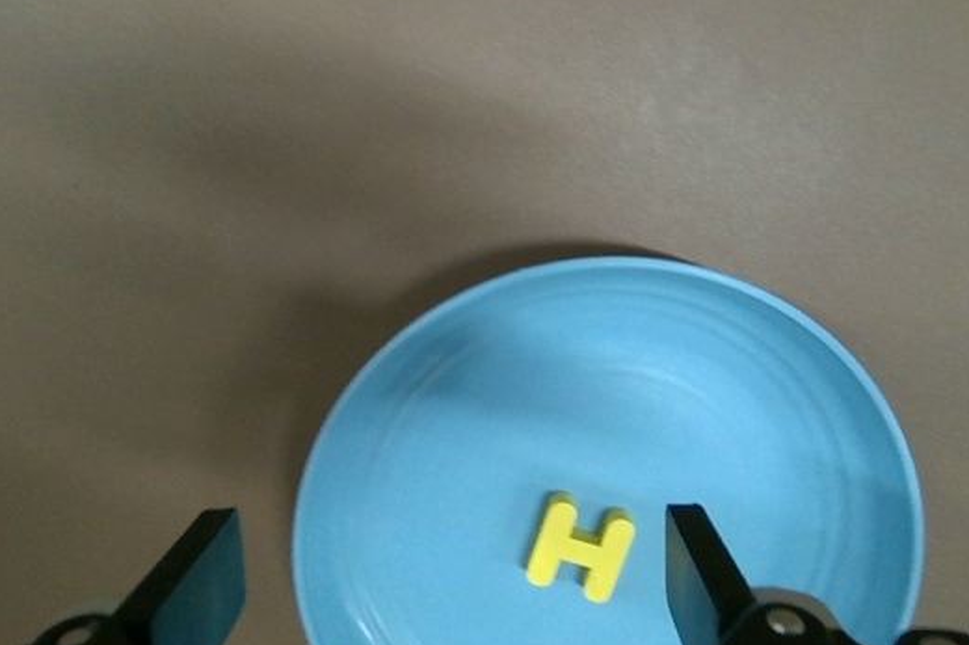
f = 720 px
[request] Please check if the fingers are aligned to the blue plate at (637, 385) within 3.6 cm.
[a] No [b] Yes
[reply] [a]
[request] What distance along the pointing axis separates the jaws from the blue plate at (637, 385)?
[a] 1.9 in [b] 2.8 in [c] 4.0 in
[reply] [b]
